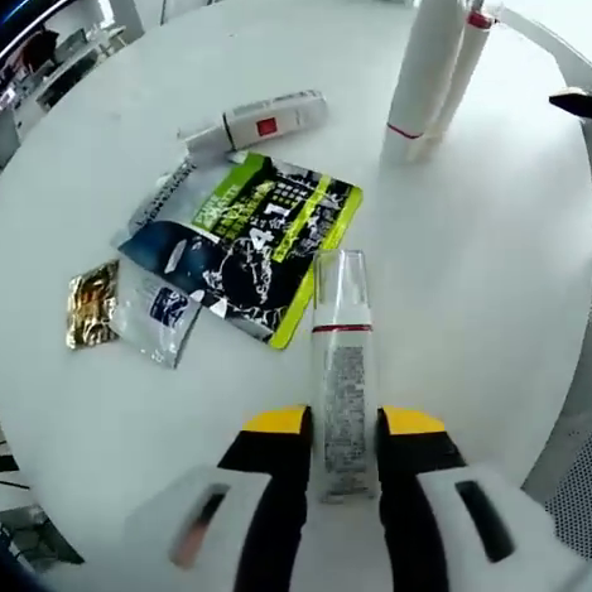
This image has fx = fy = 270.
Input: What's the depth of the small white tube located at (343, 376) in this frame? No need to be exact.
Output: Estimated at 10 cm.
Input: Is the small white tube located at (343, 376)'s width under 1.4 cm? Write 1 for yes and 0 for no.
Output: 0
